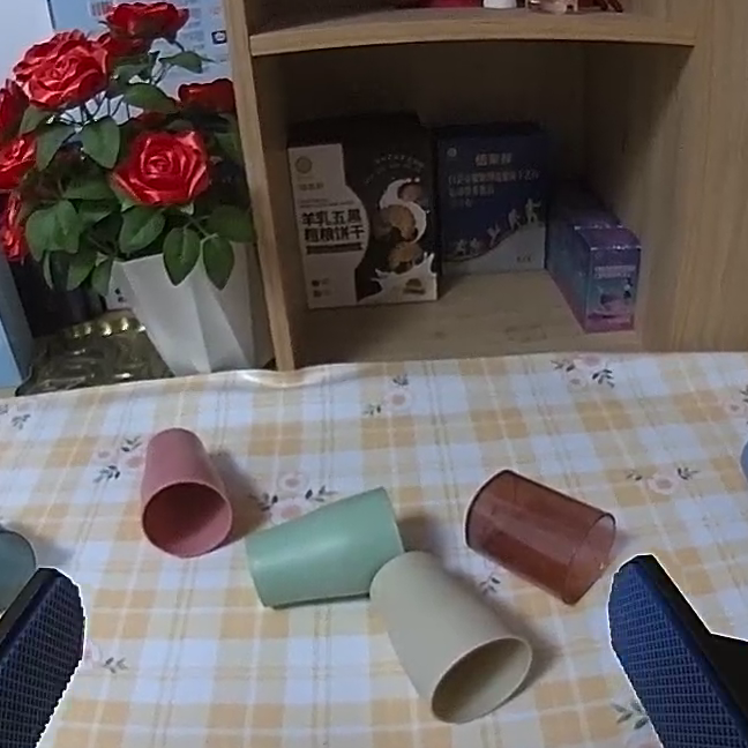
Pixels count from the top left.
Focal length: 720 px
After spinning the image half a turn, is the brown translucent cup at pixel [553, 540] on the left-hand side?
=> Yes.
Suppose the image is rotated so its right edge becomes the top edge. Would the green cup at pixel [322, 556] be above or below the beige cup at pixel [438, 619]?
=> Below.
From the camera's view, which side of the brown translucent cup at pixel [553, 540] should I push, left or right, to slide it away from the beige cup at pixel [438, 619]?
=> Left.
